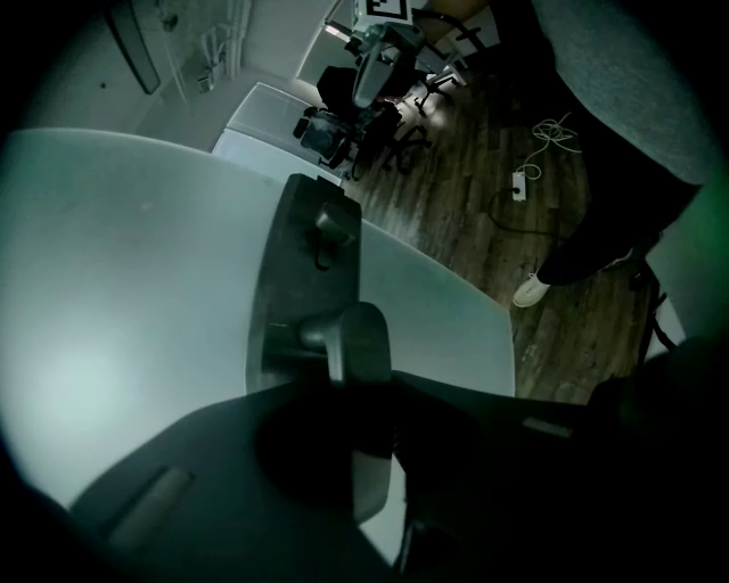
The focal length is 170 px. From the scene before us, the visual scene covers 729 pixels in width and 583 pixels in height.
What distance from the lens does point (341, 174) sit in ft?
9.192

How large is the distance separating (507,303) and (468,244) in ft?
1.482

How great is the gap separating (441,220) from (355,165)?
2090mm

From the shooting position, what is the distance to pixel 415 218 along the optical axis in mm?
1417

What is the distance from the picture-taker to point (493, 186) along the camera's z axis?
34.96 inches

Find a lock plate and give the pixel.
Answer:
(300, 272)

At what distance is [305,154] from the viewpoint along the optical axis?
2451 millimetres

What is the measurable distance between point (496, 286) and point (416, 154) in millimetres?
1593

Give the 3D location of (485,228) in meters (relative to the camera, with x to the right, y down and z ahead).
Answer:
(0.776, -0.385, 0.925)

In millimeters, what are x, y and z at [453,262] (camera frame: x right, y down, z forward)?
(609, -178, 1076)

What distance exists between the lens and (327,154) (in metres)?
2.339

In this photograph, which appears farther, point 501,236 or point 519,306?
point 501,236

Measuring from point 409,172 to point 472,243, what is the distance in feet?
3.645

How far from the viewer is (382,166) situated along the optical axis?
6.355 ft

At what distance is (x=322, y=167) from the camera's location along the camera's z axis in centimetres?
267.9

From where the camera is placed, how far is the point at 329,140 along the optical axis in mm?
2167

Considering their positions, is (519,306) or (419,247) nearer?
(519,306)
